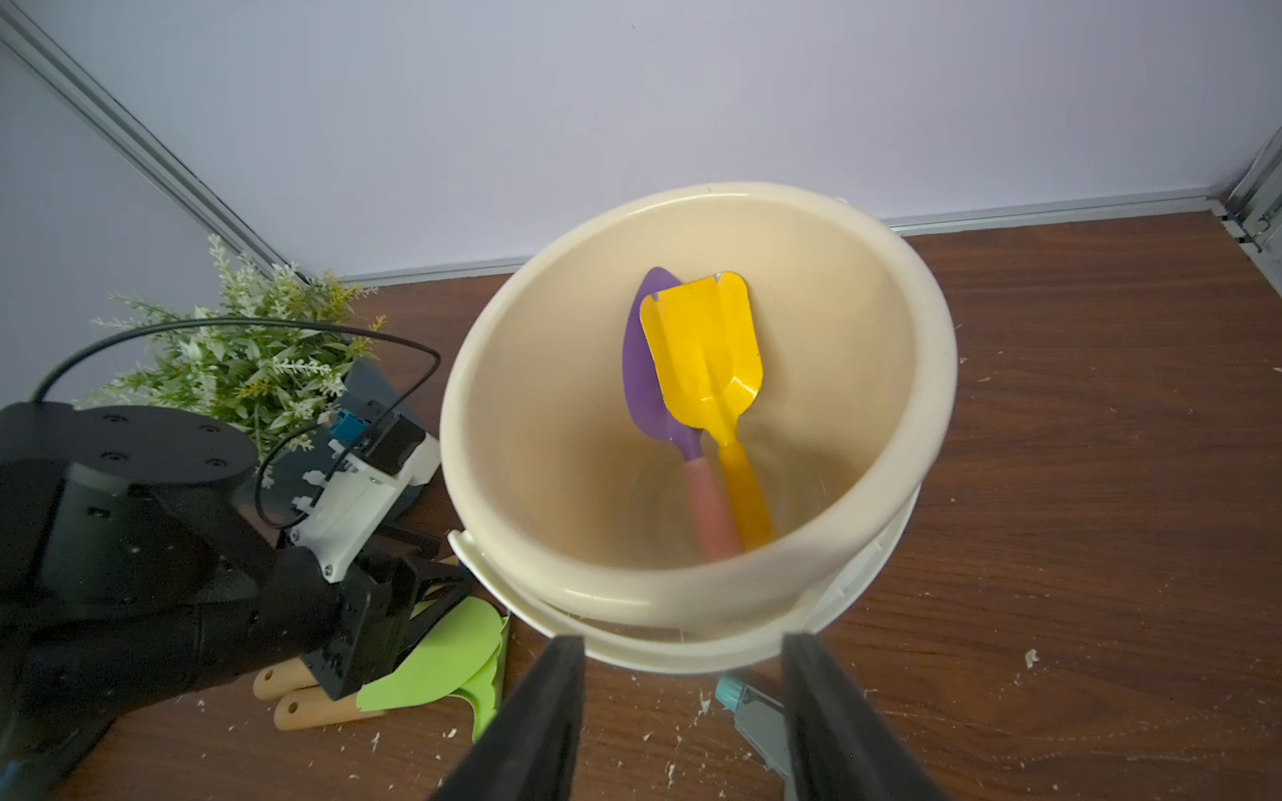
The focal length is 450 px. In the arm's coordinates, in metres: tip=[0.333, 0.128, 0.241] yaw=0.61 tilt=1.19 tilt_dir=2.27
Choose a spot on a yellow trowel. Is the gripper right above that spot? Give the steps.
Yellow trowel: at (696, 318)
Going straight down, the gripper lands at: (752, 760)
Offset right in the picture ≈ 0.003 m
Offset up in the picture ≈ 0.196 m
Picture right, in the arm's axes = (cos(yaw), sin(yaw)) = (cos(0.61), sin(0.61)) = (0.820, 0.573)
Picture up, in the arm's axes = (-sin(yaw), cos(yaw)) = (-0.573, 0.820)
Move = offset right · picture right + offset up · picture up = 0.003 · (0.820, 0.573) + 0.196 · (-0.573, 0.820) = (-0.110, 0.162) m
Target = tip + move = (0.333, 0.128) + (-0.110, 0.162) = (0.223, 0.290) m
Length of the move = √((-0.110)² + 0.162²) = 0.196 m
Lined up (within 0.02 m)? 0.196 ≥ 0.02, so no
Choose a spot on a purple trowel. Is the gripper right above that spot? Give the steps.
Purple trowel: at (661, 424)
Going straight down, the gripper lands at: (752, 760)
Offset right in the picture ≈ -0.030 m
Offset up in the picture ≈ 0.158 m
Picture right, in the arm's axes = (cos(yaw), sin(yaw)) = (cos(0.61), sin(0.61)) = (0.820, 0.573)
Picture up, in the arm's axes = (-sin(yaw), cos(yaw)) = (-0.573, 0.820)
Move = offset right · picture right + offset up · picture up = -0.030 · (0.820, 0.573) + 0.158 · (-0.573, 0.820) = (-0.115, 0.112) m
Target = tip + move = (0.333, 0.128) + (-0.115, 0.112) = (0.218, 0.240) m
Length of the move = √((-0.115)² + 0.112²) = 0.161 m
Lined up (within 0.02 m)? 0.161 ≥ 0.02, so no
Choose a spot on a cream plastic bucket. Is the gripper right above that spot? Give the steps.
Cream plastic bucket: at (843, 285)
Going straight down, the gripper lands at: (752, 760)
Offset right in the picture ≈ 0.080 m
Offset up in the picture ≈ 0.163 m
Picture right, in the arm's axes = (cos(yaw), sin(yaw)) = (cos(0.61), sin(0.61)) = (0.820, 0.573)
Picture up, in the arm's axes = (-sin(yaw), cos(yaw)) = (-0.573, 0.820)
Move = offset right · picture right + offset up · picture up = 0.080 · (0.820, 0.573) + 0.163 · (-0.573, 0.820) = (-0.028, 0.179) m
Target = tip + move = (0.333, 0.128) + (-0.028, 0.179) = (0.305, 0.307) m
Length of the move = √((-0.028)² + 0.179²) = 0.181 m
Lined up (within 0.02 m)? 0.181 ≥ 0.02, so no
